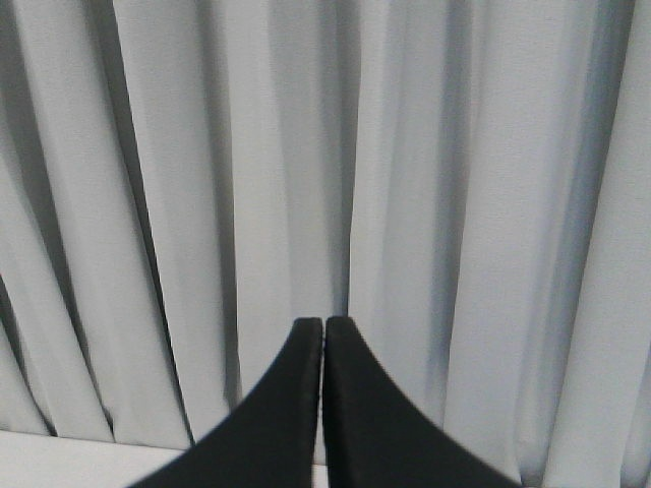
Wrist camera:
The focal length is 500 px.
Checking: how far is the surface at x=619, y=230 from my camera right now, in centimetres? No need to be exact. Maybe 46 cm.
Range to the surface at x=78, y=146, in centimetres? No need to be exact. It's roughly 51 cm from the lens.
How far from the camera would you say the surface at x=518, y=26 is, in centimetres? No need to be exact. Roughly 42 cm from the viewpoint.
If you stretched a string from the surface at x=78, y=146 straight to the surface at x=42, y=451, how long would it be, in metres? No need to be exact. Roughly 0.46 m.
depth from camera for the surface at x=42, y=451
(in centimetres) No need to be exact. Looks like 70 cm.
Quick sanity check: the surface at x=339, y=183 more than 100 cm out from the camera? No
